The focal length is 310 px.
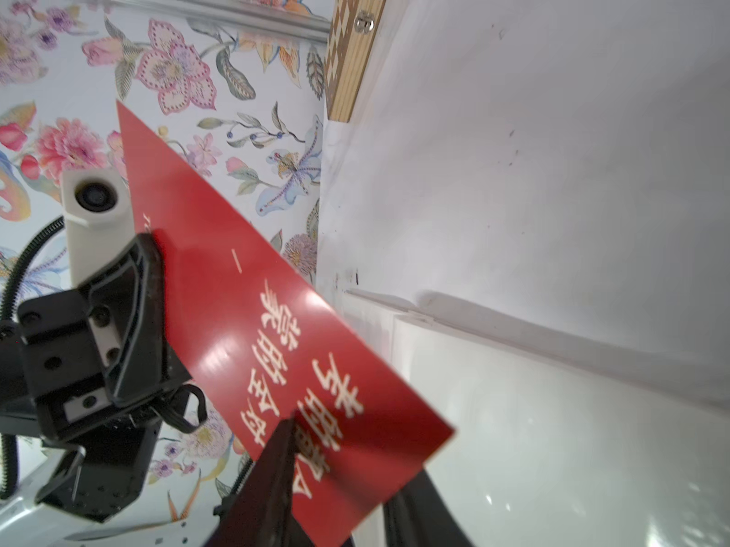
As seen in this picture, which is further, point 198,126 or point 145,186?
point 198,126

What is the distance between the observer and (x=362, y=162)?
0.36 m

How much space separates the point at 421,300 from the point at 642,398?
131 millimetres

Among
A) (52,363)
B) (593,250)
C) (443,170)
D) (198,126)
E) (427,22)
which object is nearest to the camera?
(593,250)

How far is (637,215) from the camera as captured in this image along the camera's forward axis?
10.3 cm

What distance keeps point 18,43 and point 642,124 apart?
0.88 meters

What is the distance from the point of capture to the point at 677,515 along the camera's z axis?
0.300ft

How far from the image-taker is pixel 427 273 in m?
0.21

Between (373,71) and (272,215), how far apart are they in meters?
0.40

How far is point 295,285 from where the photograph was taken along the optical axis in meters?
0.07

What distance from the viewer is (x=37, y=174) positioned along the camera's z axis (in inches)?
19.98

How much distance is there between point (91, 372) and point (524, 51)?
0.25m

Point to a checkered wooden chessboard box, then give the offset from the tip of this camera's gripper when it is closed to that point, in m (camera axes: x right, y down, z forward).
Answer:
(350, 62), offset (-0.010, -0.279, 0.256)

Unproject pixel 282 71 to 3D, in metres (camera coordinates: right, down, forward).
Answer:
(-0.182, -0.412, 0.639)

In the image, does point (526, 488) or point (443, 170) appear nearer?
point (526, 488)

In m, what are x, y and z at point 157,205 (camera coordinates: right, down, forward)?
(-0.079, -0.024, 0.107)

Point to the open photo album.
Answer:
(571, 450)

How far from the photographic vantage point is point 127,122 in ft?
0.34

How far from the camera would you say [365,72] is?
364 millimetres
